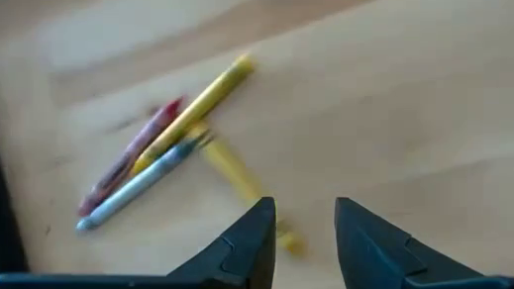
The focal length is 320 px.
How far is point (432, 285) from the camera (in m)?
0.053
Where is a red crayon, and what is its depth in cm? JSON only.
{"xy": [168, 112], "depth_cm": 17.6}
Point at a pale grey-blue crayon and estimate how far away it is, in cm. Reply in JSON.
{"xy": [179, 151], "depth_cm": 17.6}
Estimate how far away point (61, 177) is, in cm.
19.7
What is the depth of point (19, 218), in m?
0.205
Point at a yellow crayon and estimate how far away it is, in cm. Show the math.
Position in the image: (223, 85)
Endpoints: (130, 173), (249, 60)
Apparent span = sqrt((249 - 130)**2 + (173 - 60)**2) = 164 px
Actual span ~ 9.2 cm
Distance from the camera = focal length * actual span / apparent span = 320 * 9.2 / 164 = 18.0 cm
